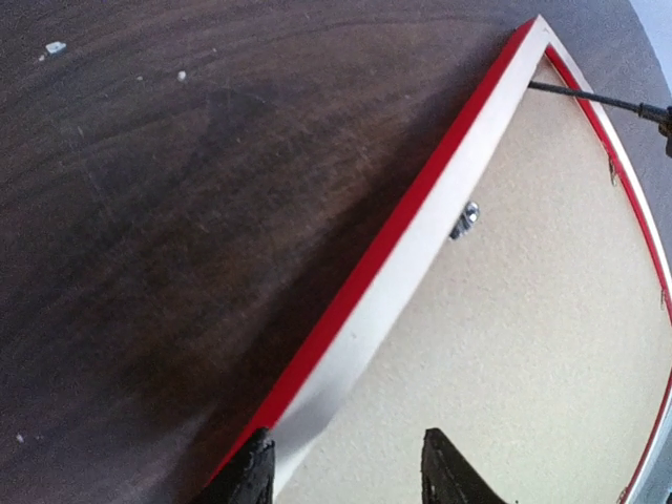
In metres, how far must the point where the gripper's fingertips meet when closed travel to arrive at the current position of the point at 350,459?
0.033

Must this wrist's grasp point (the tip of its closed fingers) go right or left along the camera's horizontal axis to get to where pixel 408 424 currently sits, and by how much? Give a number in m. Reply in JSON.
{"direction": "right", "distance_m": 0.024}

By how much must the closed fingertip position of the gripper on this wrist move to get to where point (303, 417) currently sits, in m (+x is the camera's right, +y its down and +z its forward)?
(-0.014, -0.004, 0.010)

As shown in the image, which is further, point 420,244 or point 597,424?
point 597,424

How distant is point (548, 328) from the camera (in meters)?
0.166

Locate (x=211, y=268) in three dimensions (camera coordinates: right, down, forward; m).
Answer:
(-0.044, 0.002, 0.111)

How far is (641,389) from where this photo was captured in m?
0.247

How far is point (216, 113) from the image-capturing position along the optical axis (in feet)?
0.364

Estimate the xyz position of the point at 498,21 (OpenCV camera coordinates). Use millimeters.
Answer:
(98, -154, 175)

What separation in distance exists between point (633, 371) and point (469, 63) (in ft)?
0.942

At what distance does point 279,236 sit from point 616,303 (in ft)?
0.800

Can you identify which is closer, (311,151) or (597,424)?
(311,151)

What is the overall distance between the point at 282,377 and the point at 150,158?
0.088 metres

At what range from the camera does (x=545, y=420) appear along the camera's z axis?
0.554 ft

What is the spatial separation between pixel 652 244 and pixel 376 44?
29.5cm

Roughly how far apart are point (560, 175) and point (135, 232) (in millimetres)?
209

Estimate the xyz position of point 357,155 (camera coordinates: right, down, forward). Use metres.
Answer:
(0.005, -0.041, 0.133)

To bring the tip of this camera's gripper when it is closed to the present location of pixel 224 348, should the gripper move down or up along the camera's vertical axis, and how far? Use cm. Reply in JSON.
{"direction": "up", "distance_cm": 2.4}

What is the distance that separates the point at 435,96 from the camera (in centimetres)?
15.0

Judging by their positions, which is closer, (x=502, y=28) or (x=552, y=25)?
(x=502, y=28)

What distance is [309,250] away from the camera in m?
0.125

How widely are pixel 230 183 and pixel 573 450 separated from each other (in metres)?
0.266

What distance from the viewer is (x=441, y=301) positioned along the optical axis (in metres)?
0.134

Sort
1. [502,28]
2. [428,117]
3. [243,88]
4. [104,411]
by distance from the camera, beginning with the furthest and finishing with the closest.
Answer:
[502,28], [428,117], [243,88], [104,411]

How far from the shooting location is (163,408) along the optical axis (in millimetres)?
103

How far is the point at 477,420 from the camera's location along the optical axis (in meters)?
0.144

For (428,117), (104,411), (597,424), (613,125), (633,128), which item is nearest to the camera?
(104,411)
